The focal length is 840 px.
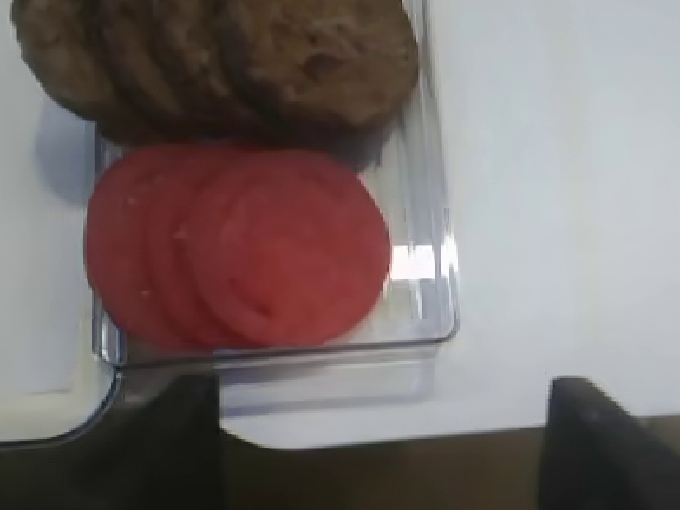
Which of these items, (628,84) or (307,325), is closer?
(307,325)

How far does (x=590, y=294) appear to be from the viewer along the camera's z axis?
340 millimetres

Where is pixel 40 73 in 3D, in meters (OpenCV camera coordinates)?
(-0.106, -0.064, 0.309)

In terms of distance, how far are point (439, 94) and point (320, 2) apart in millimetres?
66

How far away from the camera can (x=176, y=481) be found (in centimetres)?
10.0

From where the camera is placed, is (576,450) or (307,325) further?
(307,325)

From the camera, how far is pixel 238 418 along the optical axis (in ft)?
1.130

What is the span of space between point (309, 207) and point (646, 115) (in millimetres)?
150

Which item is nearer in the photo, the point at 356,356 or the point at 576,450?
the point at 576,450

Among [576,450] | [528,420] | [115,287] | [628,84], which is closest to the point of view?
[576,450]

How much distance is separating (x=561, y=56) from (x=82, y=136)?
21.4 cm

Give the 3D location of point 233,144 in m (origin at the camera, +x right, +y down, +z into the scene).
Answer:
(-0.042, -0.043, 0.336)

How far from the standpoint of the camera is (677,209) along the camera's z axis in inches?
13.55

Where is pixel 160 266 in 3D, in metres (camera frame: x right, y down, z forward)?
(-0.065, 0.004, 0.311)

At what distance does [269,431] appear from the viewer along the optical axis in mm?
341

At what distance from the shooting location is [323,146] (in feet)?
1.146

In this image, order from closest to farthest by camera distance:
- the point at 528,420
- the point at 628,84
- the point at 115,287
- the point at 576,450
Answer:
the point at 576,450 → the point at 115,287 → the point at 528,420 → the point at 628,84

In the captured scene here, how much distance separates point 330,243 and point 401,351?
53 mm

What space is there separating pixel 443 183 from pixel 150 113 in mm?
123

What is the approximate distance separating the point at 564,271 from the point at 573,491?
24.9 cm

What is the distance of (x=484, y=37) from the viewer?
1.230ft

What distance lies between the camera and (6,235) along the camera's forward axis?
377 mm

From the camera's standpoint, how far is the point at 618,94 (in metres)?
0.360
